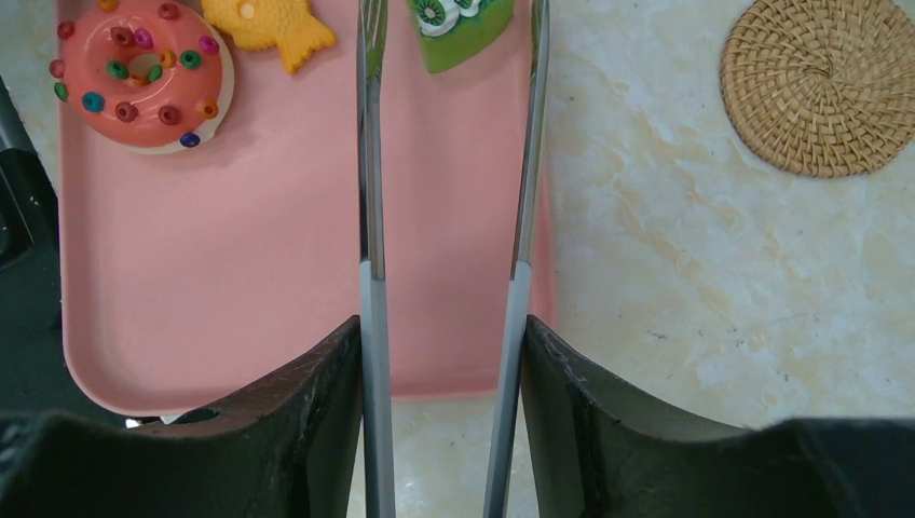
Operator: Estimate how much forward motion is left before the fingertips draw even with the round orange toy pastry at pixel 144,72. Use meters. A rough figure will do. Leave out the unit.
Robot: 0.11
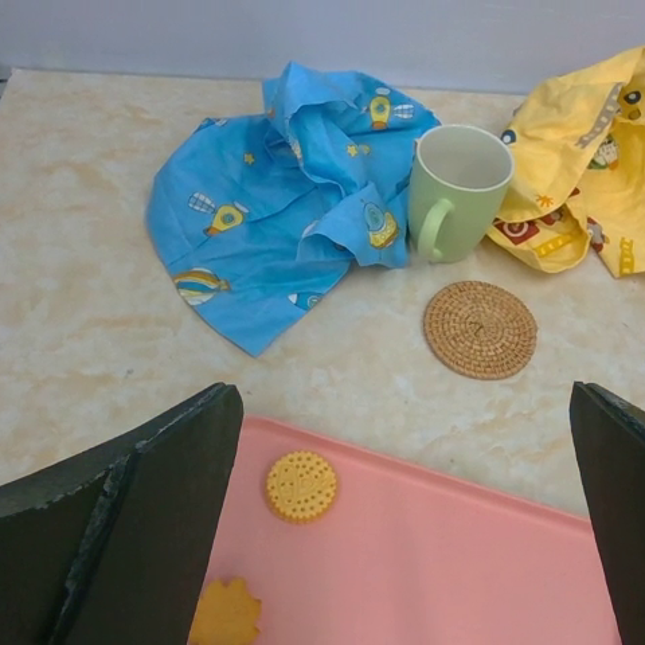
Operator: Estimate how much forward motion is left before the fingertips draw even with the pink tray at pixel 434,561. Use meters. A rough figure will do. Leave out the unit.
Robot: 0.05
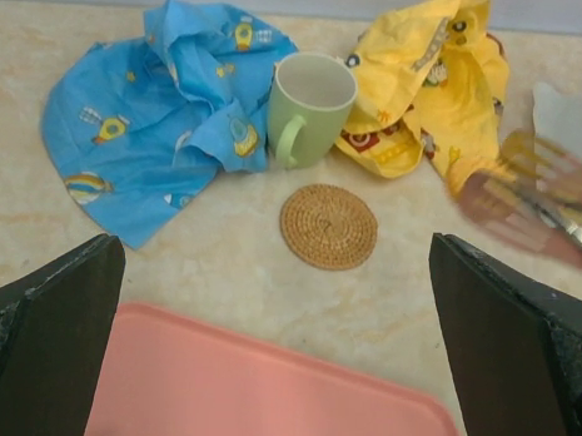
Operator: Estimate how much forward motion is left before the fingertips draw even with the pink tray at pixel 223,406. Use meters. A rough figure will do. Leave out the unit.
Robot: 0.05
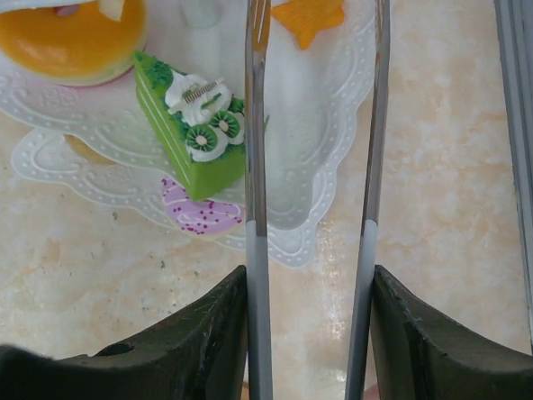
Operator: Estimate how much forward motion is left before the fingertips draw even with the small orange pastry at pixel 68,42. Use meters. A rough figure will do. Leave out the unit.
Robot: 0.09
